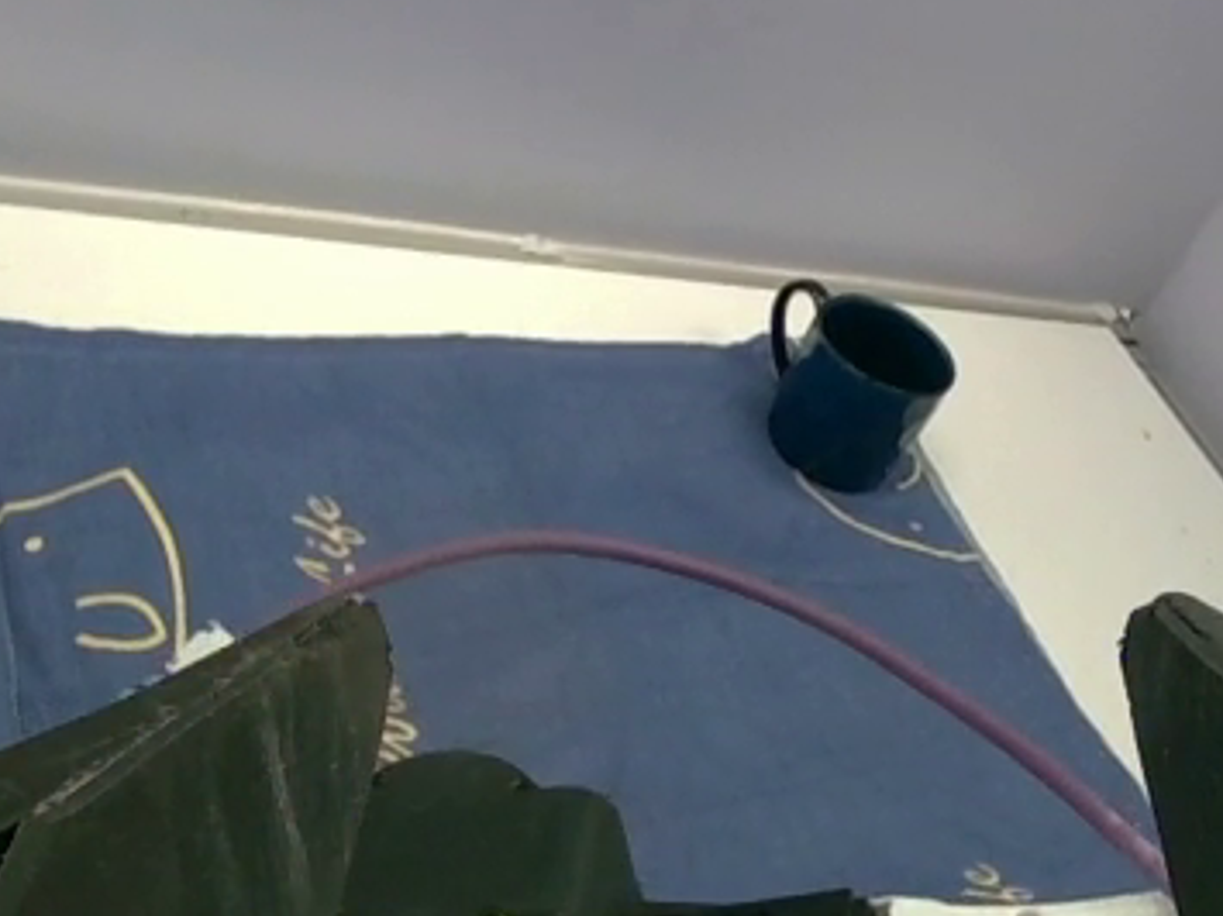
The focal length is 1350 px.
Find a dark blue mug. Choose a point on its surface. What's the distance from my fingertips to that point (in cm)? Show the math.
Where the fingertips would meet: pixel (755, 607), depth ≈ 14.9 cm
Dark blue mug: pixel (852, 390), depth ≈ 75.4 cm
Forward = object depth - fingertip depth = 75.4 - 14.9 = 60.5 cm
Right of the fingertips ≈ 3.0 cm
Down from the fingertips ≈ -5.5 cm
Distance = √(forward² + right² + down²) = √(60.5² + 3.0² + (-5.5)²) = 60.8 cm
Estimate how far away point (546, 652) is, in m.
0.611
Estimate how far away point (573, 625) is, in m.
0.629
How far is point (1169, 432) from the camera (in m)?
1.037
